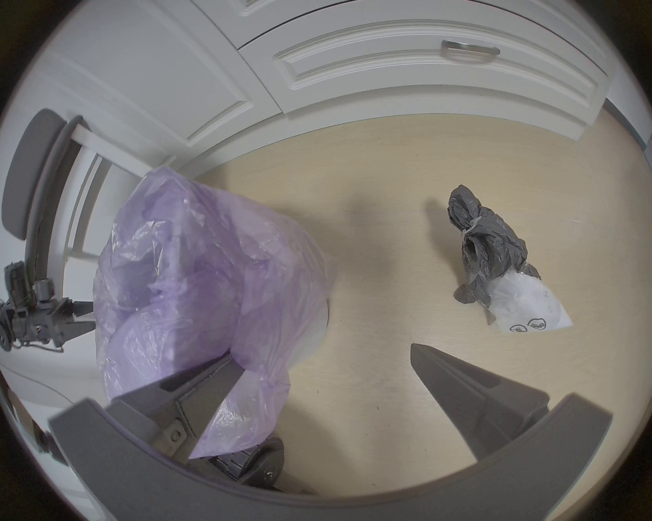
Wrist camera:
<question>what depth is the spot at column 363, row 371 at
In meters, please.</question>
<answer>Around 0.239 meters.</answer>
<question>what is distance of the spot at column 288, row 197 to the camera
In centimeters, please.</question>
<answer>Around 37.1 centimeters.</answer>
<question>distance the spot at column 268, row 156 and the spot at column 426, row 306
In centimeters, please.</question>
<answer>Around 51.8 centimeters.</answer>
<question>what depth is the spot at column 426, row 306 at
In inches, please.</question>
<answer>Around 9.0 inches.</answer>
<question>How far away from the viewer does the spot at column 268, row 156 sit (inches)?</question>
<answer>Around 17.3 inches.</answer>
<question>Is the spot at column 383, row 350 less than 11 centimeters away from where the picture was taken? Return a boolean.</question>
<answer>False</answer>
